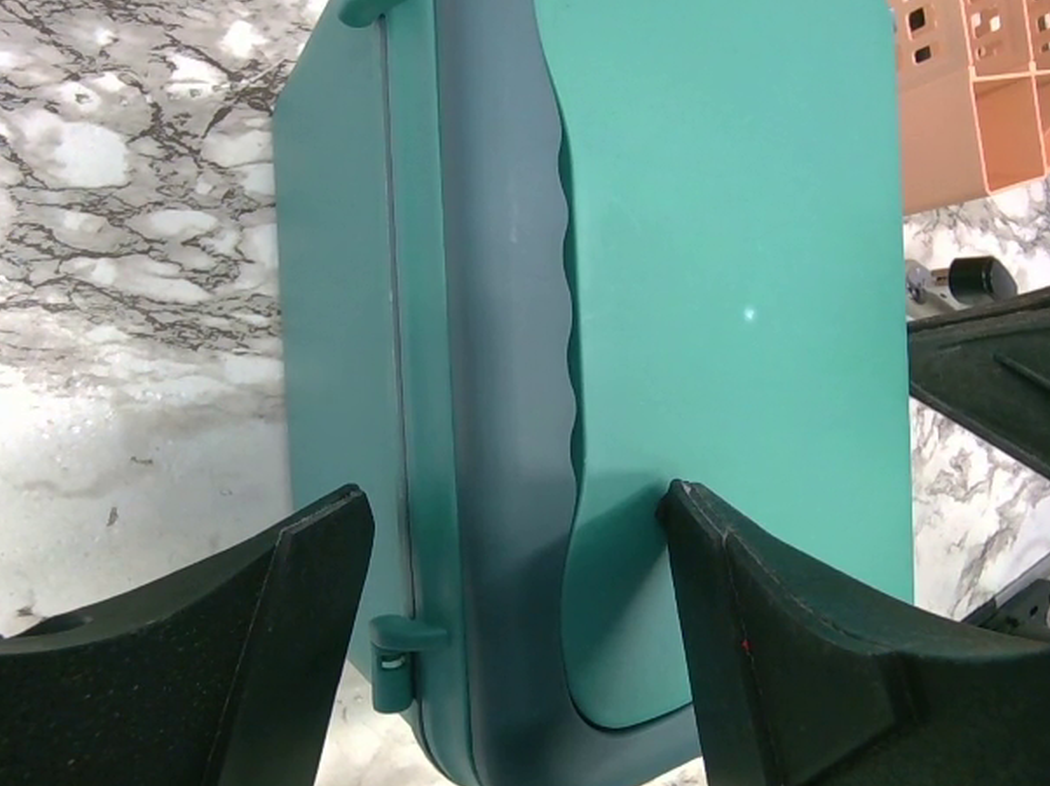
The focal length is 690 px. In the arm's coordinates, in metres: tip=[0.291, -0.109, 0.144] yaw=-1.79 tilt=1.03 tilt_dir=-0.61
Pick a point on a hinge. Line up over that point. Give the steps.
Hinge: at (395, 657)
Spot straight below the gripper: (515, 498)
Offset right in the picture ≈ -0.026 m
Offset up in the picture ≈ -0.032 m
Picture right, in the arm's axes = (cos(yaw), sin(yaw)) = (cos(-1.79), sin(-1.79)) = (-0.217, -0.976)
Picture up, in the arm's axes = (-sin(yaw), cos(yaw)) = (0.976, -0.217)
Move = offset right × picture right + offset up × picture up = -0.026 × (-0.217, -0.976) + (-0.032) × (0.976, -0.217) = (-0.026, 0.032) m
Goal = tip + move = (0.291, -0.109) + (-0.026, 0.032) = (0.265, -0.077) m
Distance to move = √((-0.026)² + 0.032²) = 0.041 m
Already lined up (within 0.02 m)? 0.041 ≥ 0.02, so no
